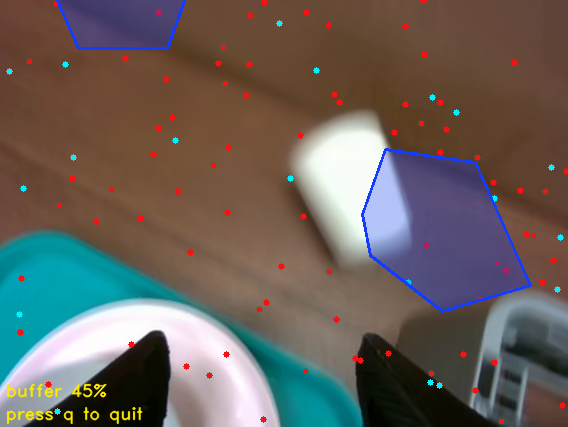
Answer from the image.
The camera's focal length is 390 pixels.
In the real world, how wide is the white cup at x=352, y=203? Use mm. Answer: 70
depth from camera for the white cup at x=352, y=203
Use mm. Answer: 277
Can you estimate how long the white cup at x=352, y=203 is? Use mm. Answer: 136
